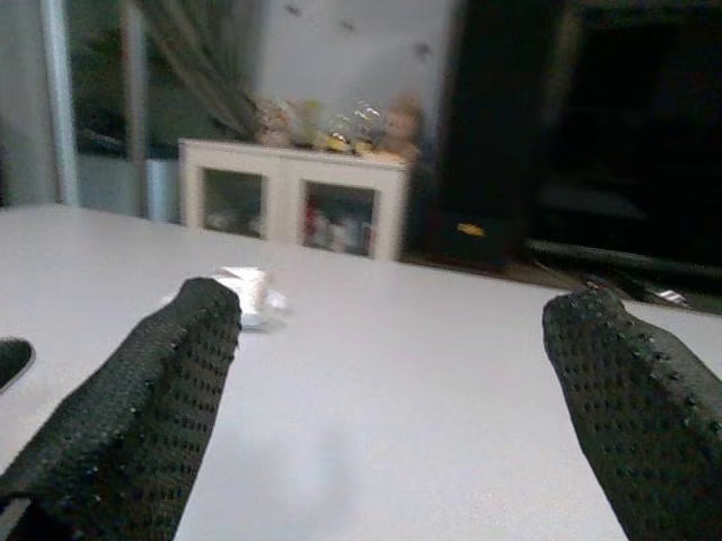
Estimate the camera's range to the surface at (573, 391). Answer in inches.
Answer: Maybe 3.6 in.
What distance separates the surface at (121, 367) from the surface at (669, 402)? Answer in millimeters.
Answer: ~78 mm
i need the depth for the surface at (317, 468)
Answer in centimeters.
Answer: 33.2 cm, roughly.
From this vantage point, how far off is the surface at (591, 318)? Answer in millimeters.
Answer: Around 86 mm.
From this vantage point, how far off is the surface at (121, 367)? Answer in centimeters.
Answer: About 6.5 cm.
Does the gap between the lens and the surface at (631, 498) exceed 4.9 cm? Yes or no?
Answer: Yes
